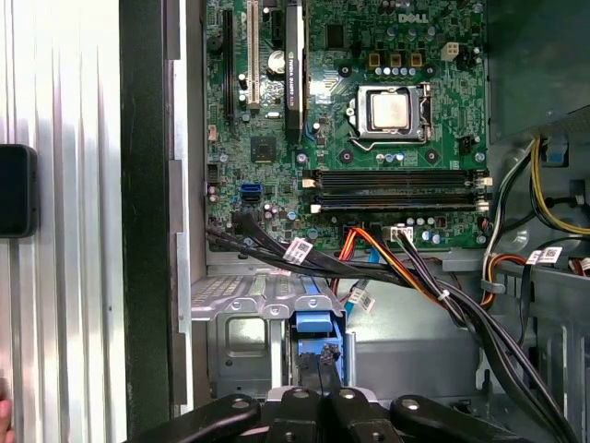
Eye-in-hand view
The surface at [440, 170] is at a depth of 31.2 centimeters.
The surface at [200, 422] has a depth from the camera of 9.7 centimeters.
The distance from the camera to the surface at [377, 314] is 33.3 centimeters.
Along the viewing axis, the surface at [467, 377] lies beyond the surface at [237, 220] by 5.1 centimeters.
